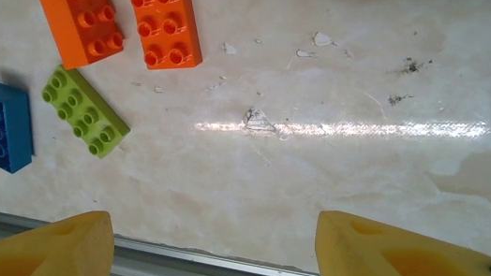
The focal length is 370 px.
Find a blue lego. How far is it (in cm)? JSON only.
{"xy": [2, 126], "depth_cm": 27.4}
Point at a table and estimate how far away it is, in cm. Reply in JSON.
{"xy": [214, 203], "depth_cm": 23.9}
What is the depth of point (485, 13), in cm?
14.4
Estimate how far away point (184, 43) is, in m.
0.20
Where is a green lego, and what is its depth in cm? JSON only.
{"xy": [85, 111], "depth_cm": 24.0}
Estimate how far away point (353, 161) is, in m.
0.19
